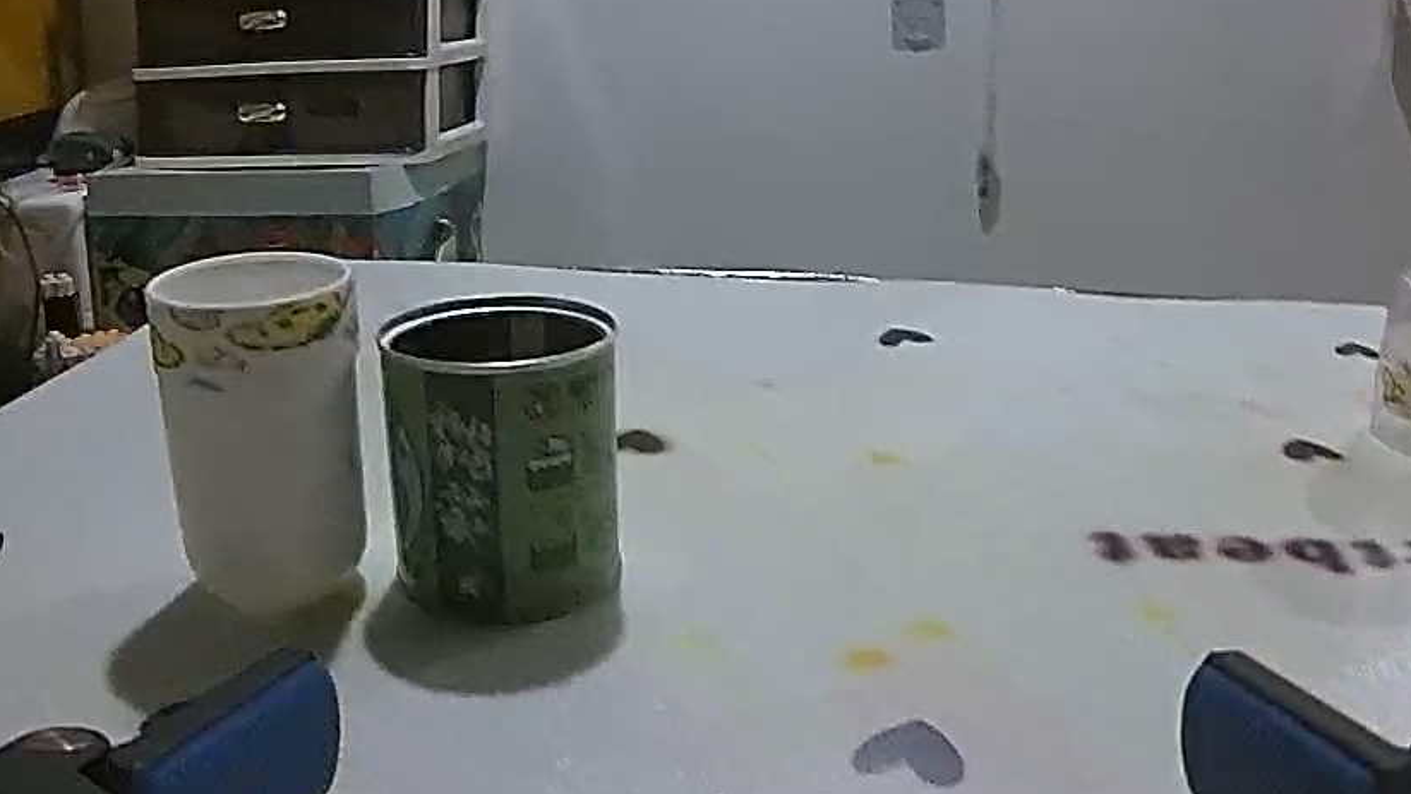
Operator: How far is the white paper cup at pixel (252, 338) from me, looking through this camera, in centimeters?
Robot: 33.4cm
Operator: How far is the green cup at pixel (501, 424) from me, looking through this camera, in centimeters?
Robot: 35.4cm
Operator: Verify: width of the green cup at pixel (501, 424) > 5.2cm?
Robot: yes
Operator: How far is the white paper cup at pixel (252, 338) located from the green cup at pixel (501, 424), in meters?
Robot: 0.074m
